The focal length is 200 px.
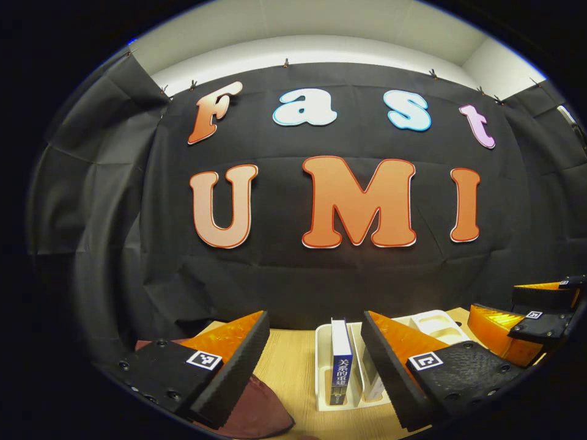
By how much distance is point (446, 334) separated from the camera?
0.288 meters

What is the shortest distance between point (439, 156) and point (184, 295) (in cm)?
115.7

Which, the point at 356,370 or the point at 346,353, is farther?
the point at 356,370

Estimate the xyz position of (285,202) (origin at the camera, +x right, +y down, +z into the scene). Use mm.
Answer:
(-24, -61, 601)

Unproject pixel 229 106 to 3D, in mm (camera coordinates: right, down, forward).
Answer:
(-280, -536, 657)

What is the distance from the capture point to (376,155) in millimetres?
553

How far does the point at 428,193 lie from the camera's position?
514 mm

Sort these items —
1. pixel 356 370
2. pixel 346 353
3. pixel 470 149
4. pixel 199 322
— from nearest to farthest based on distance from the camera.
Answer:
1. pixel 346 353
2. pixel 356 370
3. pixel 470 149
4. pixel 199 322

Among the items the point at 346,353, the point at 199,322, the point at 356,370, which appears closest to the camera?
the point at 346,353

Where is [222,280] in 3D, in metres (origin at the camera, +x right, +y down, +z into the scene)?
(-0.271, 0.256, 0.673)

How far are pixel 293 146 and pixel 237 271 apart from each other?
52.1 centimetres

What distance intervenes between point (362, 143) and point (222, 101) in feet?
2.077

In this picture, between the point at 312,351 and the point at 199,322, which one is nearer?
the point at 312,351

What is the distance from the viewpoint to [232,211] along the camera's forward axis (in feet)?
2.115

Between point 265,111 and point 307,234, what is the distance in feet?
1.777

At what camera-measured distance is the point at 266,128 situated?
2.045 feet

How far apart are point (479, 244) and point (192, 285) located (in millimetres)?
1171

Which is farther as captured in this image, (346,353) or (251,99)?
(251,99)

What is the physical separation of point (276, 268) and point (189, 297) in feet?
1.412

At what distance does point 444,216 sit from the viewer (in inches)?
19.95

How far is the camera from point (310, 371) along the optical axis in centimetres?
39.4

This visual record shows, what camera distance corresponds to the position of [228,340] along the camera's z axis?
0.092 m

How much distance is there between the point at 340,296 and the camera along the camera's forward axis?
615 mm
